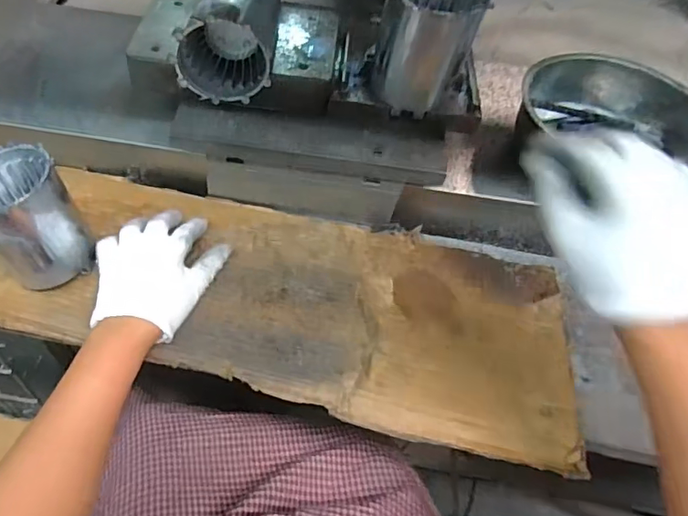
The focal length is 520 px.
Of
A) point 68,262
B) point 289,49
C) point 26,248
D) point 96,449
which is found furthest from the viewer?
point 289,49

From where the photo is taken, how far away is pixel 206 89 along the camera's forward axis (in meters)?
0.506

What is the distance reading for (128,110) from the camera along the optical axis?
55.4 centimetres

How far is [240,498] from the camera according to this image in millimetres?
562

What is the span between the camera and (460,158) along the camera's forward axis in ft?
1.975

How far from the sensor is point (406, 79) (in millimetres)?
518

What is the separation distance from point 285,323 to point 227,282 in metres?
0.074

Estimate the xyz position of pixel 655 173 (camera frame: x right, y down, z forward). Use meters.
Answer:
(0.192, -0.056, 0.362)

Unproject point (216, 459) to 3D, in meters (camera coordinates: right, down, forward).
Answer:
(-0.157, 0.240, 0.625)

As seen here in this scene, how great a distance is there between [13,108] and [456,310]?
21.27 inches

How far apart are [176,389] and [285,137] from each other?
1.865 feet

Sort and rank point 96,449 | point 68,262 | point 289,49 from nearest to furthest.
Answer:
point 96,449 → point 68,262 → point 289,49

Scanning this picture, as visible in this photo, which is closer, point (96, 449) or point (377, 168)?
point (96, 449)

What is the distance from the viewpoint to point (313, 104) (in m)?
0.532

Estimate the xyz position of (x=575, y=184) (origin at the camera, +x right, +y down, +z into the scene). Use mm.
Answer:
(147, -50, 366)

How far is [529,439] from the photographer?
481 millimetres

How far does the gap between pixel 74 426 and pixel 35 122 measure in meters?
0.360

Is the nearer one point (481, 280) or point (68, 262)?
point (68, 262)

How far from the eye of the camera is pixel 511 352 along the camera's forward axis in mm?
533

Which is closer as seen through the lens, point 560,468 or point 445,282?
point 560,468

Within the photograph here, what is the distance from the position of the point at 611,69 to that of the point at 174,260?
51.5 cm

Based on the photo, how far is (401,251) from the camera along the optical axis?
578mm

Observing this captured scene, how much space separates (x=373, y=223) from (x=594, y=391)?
25.9cm
